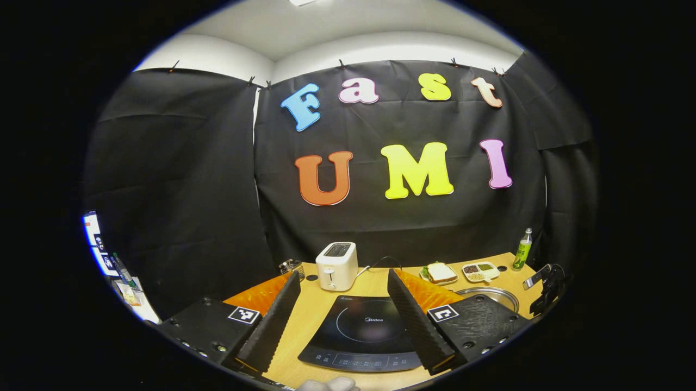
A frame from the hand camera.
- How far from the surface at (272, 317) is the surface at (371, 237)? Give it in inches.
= 30.9
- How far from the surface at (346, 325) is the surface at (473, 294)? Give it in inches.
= 15.8
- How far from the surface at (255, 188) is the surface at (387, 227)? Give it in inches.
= 29.4
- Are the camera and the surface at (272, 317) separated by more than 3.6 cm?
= Yes
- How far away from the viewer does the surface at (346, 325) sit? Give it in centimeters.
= 33.0
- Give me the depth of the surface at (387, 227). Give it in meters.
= 0.812
